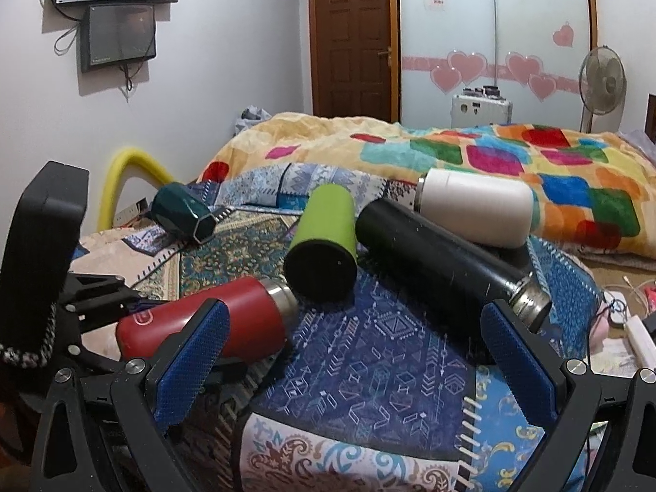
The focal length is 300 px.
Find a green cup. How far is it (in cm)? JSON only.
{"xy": [320, 262], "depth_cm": 24.9}
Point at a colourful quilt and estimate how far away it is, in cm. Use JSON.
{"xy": [598, 192], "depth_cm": 59.1}
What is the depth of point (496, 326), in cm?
9.7
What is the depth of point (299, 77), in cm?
265.8
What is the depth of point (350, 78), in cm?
262.8
